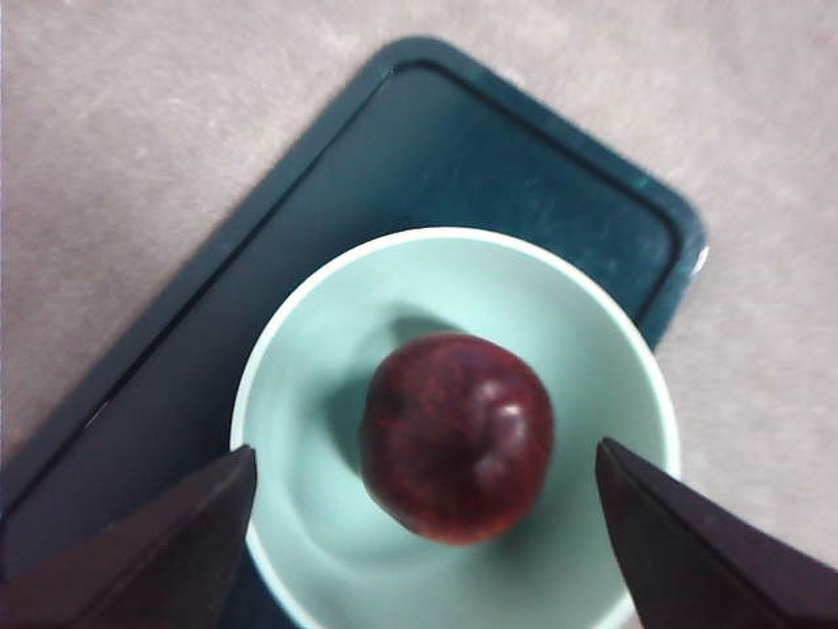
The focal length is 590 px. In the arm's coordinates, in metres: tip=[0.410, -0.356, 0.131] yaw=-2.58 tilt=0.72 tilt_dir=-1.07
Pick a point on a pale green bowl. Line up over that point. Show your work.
Pale green bowl: pixel (327, 328)
Where the gripper would land: (424, 477)
Gap right in the image: about -0.030 m
Gap up in the image: about 0.048 m
Image right, in the arm's axes = (cos(yaw), sin(yaw)) = (cos(-2.58), sin(-2.58)) = (-0.846, -0.533)
Image up, in the arm's axes = (-sin(yaw), cos(yaw)) = (0.533, -0.846)
Move = gap right * image right + gap up * image up = -0.030 * (-0.846, -0.533) + 0.048 * (0.533, -0.846) = (0.051, -0.025) m
New position = tip + move = (0.410, -0.356) + (0.051, -0.025) = (0.461, -0.381) m
Distance to move = sqrt(0.051^2 + (-0.025)^2) = 0.057 m
Already lined up (within 0.02 m)? 0.057 >= 0.02, so no
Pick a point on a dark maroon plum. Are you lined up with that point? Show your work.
Dark maroon plum: pixel (457, 437)
Where the gripper would land: (424, 477)
Gap right in the image: about 0.009 m
Gap up in the image: about 0.011 m
Image right, in the arm's axes = (cos(yaw), sin(yaw)) = (cos(-2.58), sin(-2.58)) = (-0.846, -0.533)
Image up, in the arm's axes = (-sin(yaw), cos(yaw)) = (0.533, -0.846)
Move = gap right * image right + gap up * image up = 0.009 * (-0.846, -0.533) + 0.011 * (0.533, -0.846) = (-0.002, -0.014) m
New position = tip + move = (0.410, -0.356) + (-0.002, -0.014) = (0.408, -0.370) m
Distance to move = sqrt((-0.002)^2 + (-0.014)^2) = 0.014 m
Lined up (within 0.02 m)? 0.014 < 0.02, so yes
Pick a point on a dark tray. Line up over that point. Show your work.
Dark tray: pixel (496, 157)
Where the gripper would land: (424, 477)
Gap right in the image: about 0.034 m
Gap up in the image: about 0.138 m
Image right, in the arm's axes = (cos(yaw), sin(yaw)) = (cos(-2.58), sin(-2.58)) = (-0.846, -0.533)
Image up, in the arm's axes = (-sin(yaw), cos(yaw)) = (0.533, -0.846)
Move = gap right * image right + gap up * image up = 0.034 * (-0.846, -0.533) + 0.138 * (0.533, -0.846) = (0.045, -0.135) m
New position = tip + move = (0.410, -0.356) + (0.045, -0.135) = (0.455, -0.491) m
Distance to move = sqrt(0.045^2 + (-0.135)^2) = 0.142 m
Already lined up (within 0.02 m)? 0.142 >= 0.02, so no
